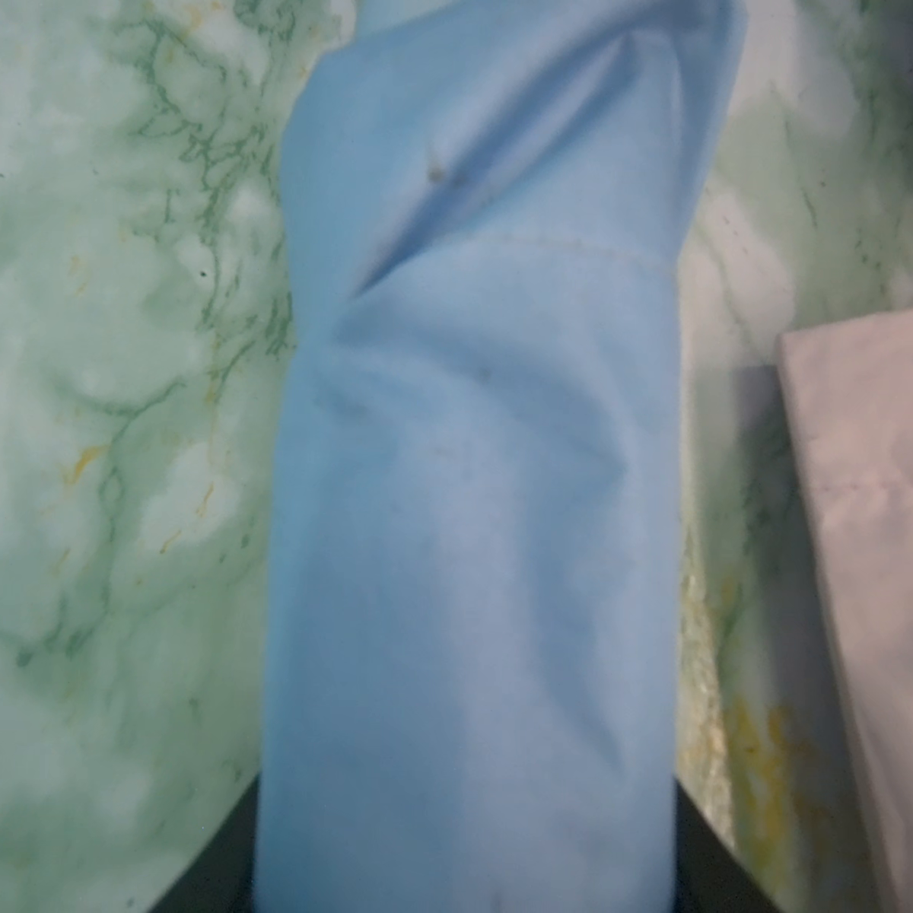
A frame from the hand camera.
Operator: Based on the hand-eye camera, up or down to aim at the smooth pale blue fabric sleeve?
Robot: up
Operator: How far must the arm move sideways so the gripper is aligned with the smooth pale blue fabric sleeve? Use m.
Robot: 0.006 m to the right
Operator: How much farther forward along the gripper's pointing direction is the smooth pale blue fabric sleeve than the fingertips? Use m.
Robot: 0.020 m
